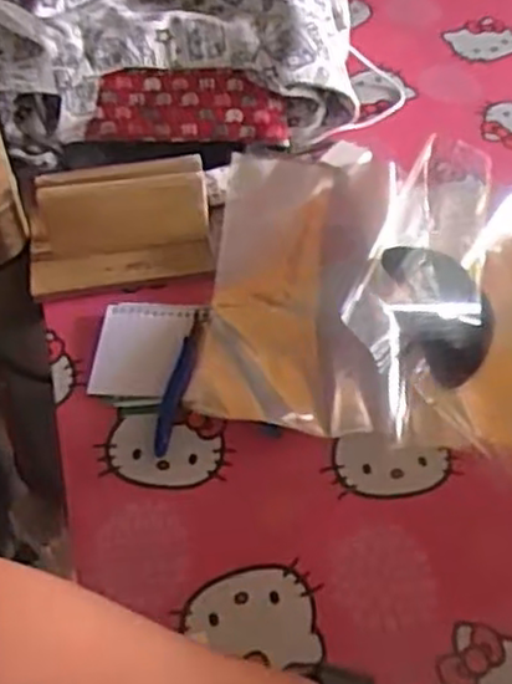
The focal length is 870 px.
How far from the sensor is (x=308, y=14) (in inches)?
29.87

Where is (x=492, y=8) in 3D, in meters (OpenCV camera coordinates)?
(0.267, -0.377, 0.939)

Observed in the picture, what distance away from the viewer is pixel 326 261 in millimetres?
698

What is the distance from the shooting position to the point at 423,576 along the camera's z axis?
1.780 feet

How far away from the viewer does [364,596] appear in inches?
21.24

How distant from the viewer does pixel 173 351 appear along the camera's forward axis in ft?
2.148

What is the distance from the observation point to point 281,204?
71.8cm

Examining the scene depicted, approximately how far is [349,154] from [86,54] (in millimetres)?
251

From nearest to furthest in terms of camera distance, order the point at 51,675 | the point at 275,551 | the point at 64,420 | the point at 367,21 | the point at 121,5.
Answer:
the point at 51,675 < the point at 275,551 < the point at 64,420 < the point at 121,5 < the point at 367,21

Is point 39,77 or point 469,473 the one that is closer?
point 469,473

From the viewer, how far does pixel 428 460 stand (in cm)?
58.9

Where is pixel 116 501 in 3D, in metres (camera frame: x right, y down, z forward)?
(-0.091, 0.103, 0.582)

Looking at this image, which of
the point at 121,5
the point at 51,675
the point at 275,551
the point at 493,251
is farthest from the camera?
the point at 121,5

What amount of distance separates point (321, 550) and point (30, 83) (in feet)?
1.520

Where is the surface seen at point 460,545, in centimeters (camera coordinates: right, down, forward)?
(12.9, 12.8, 55.3)

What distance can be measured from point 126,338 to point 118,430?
0.268 ft

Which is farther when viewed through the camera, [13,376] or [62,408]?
[13,376]

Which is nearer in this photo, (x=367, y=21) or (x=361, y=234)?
(x=361, y=234)

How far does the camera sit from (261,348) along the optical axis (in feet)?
2.184

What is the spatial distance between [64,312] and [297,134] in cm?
26.5

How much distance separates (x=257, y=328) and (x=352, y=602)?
8.68 inches

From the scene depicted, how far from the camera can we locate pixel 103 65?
2.500ft

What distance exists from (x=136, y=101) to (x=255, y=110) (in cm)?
10.7
